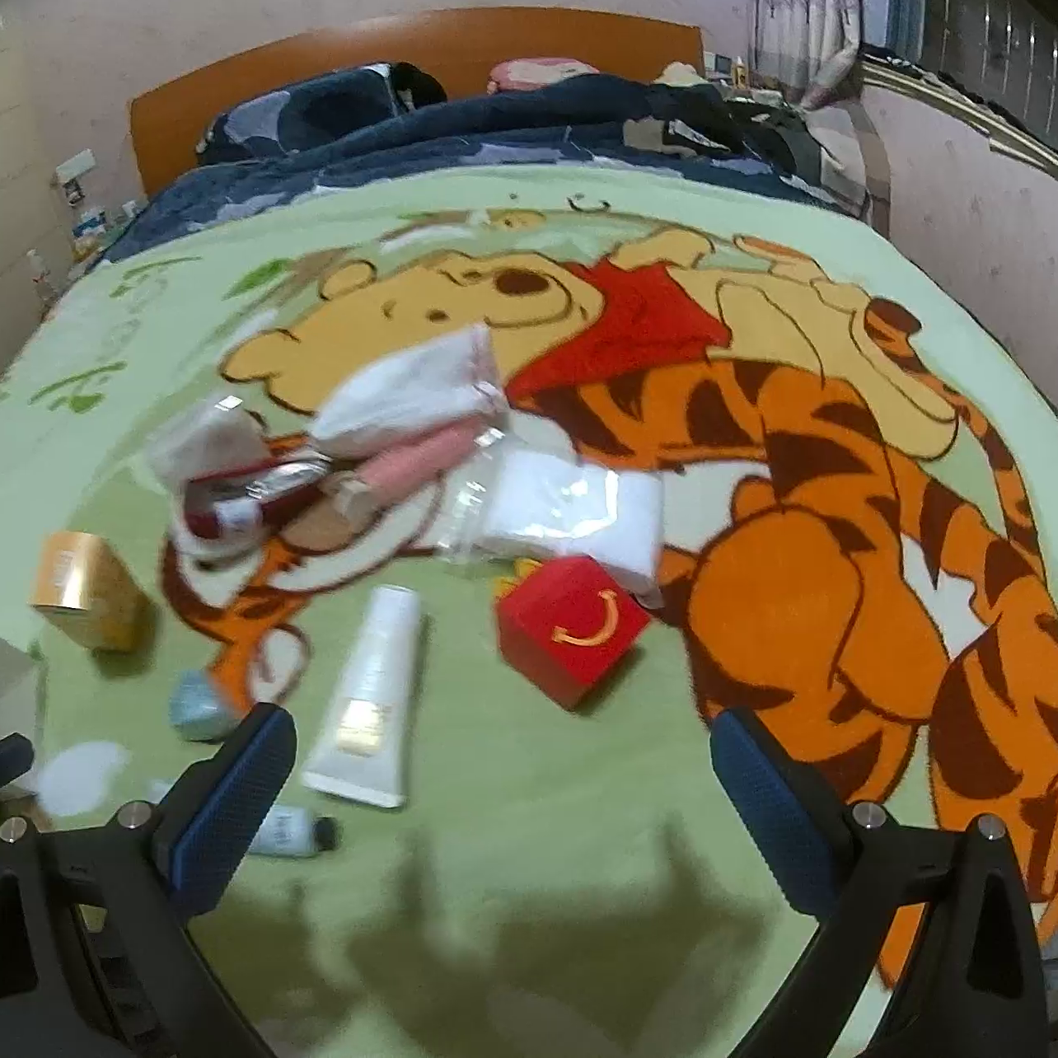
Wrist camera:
Measuring x from the photo's centre, increasing to the right, is the red-and-white pouch @ column 345, row 447's horizontal error positive or negative?
negative

To slip past the red-and-white pouch @ column 345, row 447 without contact, should the gripper travel along the right or left part of the frame?
right

After a pan to centre the cream tube @ column 370, row 688 that goes twice as far as needed, on which side of centre does the cream tube @ column 370, row 688 end up, left or right?
right

If a portrait-mode effect kept the foreground crisp and blurred the background, which of the blue tube @ column 292, row 831 or the red-and-white pouch @ column 345, row 447 would end up blurrier?
the red-and-white pouch

